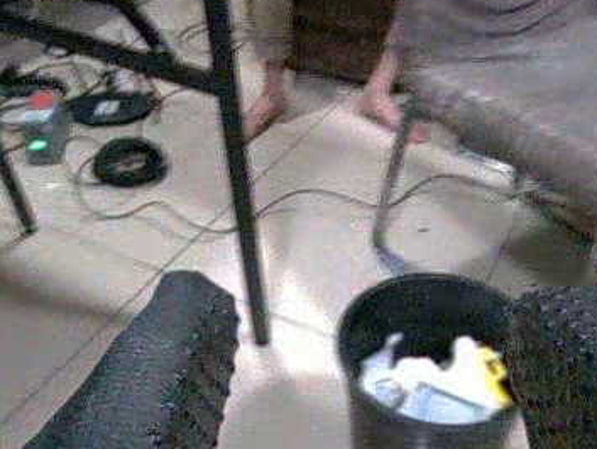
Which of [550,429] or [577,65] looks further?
[577,65]

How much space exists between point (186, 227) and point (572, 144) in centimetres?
79.5

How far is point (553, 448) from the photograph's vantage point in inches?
3.45

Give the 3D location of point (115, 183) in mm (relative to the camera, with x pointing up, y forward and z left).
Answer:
(86, 1505, 392)

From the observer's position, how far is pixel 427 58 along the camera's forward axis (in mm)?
1005

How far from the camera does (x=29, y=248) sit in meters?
1.36

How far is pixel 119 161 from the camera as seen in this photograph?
1552 mm

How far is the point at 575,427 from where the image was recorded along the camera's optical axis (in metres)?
0.08

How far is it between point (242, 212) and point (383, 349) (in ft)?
0.88

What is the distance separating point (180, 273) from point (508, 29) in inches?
41.53

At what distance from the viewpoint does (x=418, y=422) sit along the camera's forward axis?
721 mm

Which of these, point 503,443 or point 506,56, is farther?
point 506,56

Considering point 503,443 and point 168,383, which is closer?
point 168,383

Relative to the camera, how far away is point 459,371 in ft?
2.77

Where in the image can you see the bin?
[430,414]

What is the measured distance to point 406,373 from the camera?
876 millimetres

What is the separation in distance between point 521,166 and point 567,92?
140 mm

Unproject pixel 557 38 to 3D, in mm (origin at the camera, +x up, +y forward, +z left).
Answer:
(285, 1052, -398)
